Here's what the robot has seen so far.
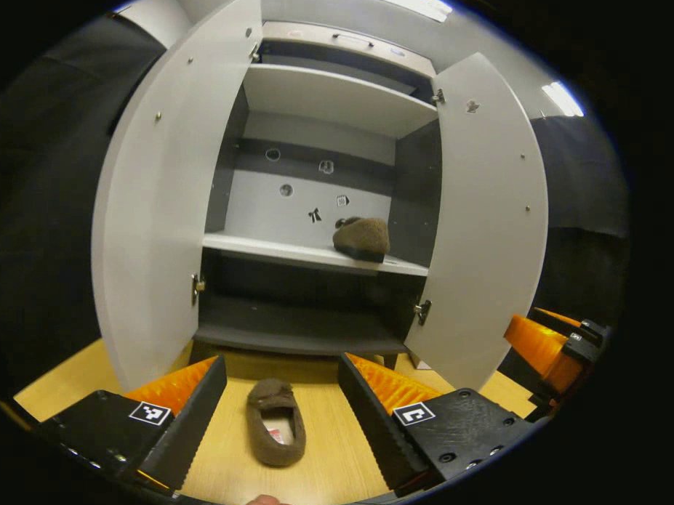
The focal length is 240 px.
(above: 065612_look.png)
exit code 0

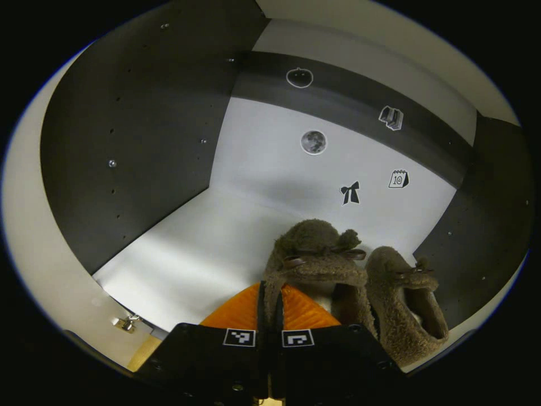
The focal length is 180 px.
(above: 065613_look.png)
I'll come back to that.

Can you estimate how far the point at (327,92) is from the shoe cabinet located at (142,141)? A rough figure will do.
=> roughly 9 inches
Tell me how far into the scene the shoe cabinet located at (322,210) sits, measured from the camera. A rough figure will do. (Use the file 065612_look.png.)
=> roughly 27 inches
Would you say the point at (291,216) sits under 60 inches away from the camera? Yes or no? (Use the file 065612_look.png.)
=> yes
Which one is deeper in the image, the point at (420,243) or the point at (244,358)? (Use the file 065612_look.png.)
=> the point at (420,243)
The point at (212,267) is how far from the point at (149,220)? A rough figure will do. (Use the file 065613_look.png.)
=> roughly 4 inches
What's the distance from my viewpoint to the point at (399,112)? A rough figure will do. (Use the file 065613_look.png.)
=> roughly 7 inches
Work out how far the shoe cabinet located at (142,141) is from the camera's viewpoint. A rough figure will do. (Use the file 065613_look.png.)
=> roughly 5 inches
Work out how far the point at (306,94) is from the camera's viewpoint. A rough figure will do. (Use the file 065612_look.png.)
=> roughly 18 inches
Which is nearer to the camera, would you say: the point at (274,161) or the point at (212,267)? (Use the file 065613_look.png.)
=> the point at (212,267)
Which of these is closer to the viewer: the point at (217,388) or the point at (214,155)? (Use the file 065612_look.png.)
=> the point at (217,388)
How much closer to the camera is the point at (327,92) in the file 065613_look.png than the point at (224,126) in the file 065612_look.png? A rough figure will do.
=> 5 inches
